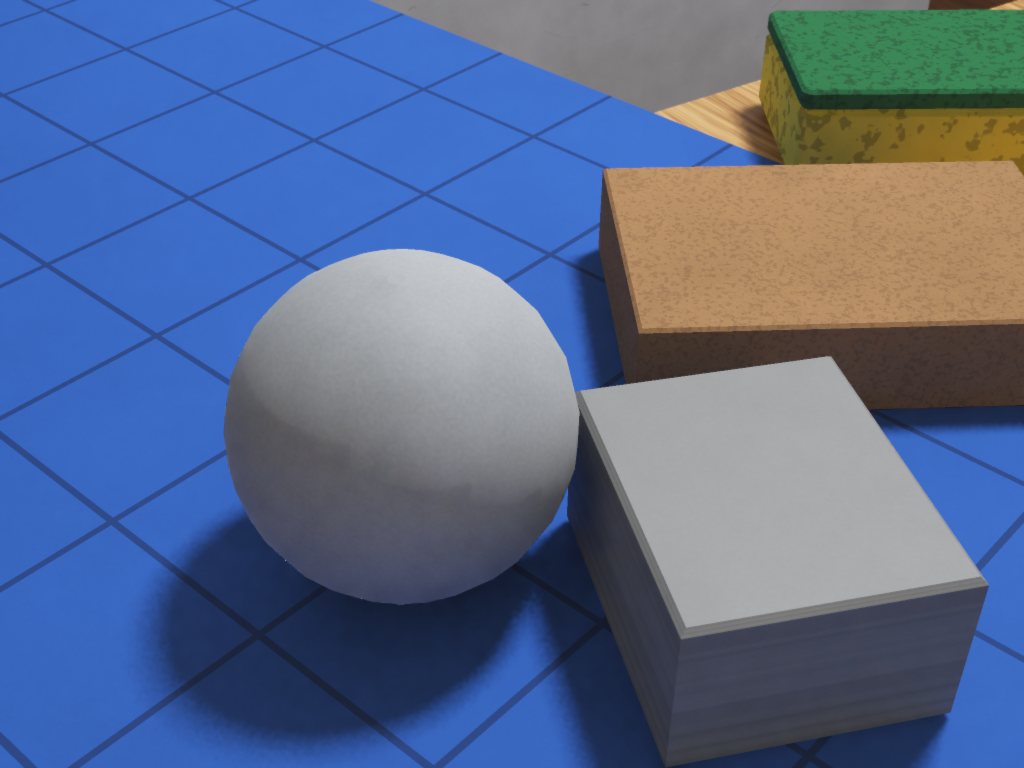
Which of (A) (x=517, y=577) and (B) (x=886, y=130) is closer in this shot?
(A) (x=517, y=577)

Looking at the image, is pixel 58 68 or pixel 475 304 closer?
pixel 475 304

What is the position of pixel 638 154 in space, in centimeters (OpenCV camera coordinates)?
(3.8, -6.8, 42.7)

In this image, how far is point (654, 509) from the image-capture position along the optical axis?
0.828ft

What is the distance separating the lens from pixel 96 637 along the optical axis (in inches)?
10.79

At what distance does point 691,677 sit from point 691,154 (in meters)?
0.225

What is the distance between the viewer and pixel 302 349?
0.808 ft

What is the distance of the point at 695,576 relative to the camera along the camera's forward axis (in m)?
0.240

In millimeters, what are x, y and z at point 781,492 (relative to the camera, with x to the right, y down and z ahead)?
(48, 19, 256)

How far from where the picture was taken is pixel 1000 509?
12.02 inches

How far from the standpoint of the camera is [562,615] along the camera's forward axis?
280 mm

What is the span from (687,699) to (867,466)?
5.6 cm

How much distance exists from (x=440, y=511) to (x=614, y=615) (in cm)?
4.8

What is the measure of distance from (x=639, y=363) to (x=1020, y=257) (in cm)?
9.7

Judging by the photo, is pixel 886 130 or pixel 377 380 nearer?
pixel 377 380

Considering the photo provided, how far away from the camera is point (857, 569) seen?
24.1cm

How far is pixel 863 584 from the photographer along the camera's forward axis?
239 mm
